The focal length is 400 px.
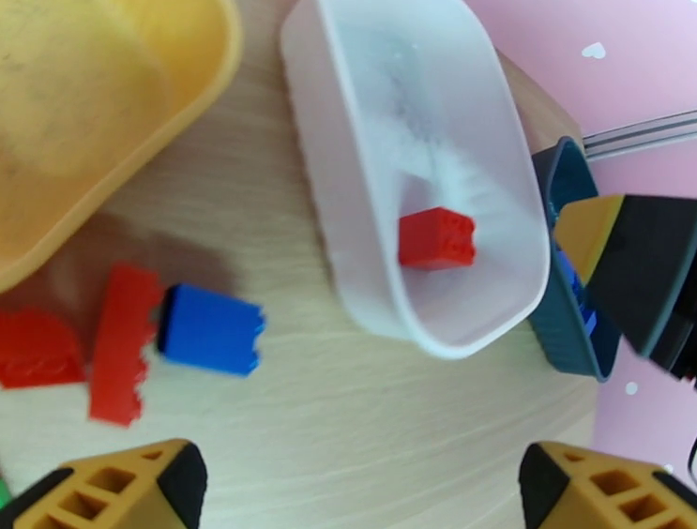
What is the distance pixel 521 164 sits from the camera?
260 millimetres

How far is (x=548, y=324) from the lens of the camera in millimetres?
327

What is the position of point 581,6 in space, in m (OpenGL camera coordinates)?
(0.246, 0.281, -0.288)

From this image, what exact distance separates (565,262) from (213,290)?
1.046 ft

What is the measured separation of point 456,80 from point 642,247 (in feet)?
0.739

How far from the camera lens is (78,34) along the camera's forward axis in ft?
0.458

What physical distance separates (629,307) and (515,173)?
180 mm

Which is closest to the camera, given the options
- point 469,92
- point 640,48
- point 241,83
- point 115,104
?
point 115,104

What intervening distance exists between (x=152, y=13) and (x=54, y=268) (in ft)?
0.439

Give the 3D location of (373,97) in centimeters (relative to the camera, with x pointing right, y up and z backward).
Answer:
(1.7, 11.7, -25.8)

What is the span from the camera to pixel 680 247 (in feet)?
0.304

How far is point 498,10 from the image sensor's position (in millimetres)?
330

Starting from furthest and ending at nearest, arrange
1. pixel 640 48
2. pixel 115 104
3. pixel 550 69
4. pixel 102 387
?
1. pixel 550 69
2. pixel 640 48
3. pixel 115 104
4. pixel 102 387

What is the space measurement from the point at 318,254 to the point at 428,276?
86mm

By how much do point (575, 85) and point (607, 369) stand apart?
1.249ft

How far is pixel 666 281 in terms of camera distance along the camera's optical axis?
9.6cm

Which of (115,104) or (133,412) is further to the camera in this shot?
(115,104)

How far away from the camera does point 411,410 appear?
9.91 inches

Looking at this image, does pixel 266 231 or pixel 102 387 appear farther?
pixel 266 231

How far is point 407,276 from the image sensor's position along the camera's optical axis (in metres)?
0.257

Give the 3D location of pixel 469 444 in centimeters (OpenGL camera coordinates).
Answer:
(9.8, -14.6, -28.6)

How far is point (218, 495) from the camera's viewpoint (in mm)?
169

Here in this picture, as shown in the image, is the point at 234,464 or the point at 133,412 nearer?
the point at 133,412
